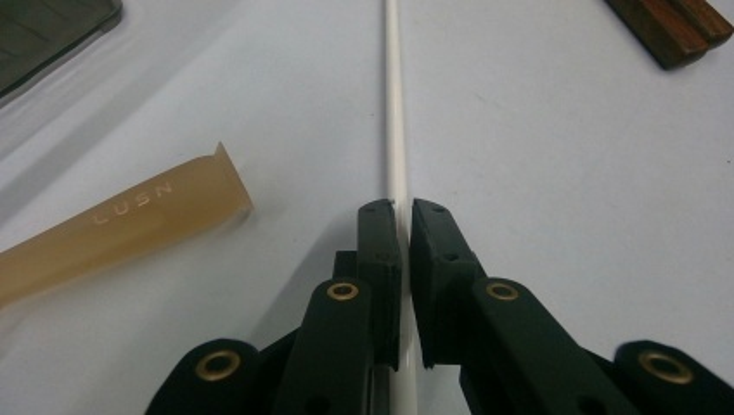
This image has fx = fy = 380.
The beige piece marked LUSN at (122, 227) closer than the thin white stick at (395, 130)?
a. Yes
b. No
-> a
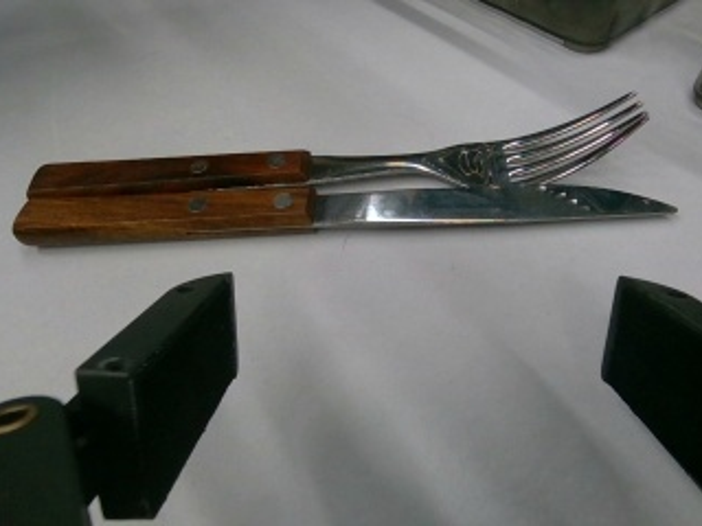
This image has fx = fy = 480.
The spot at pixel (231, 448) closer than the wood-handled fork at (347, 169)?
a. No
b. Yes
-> b
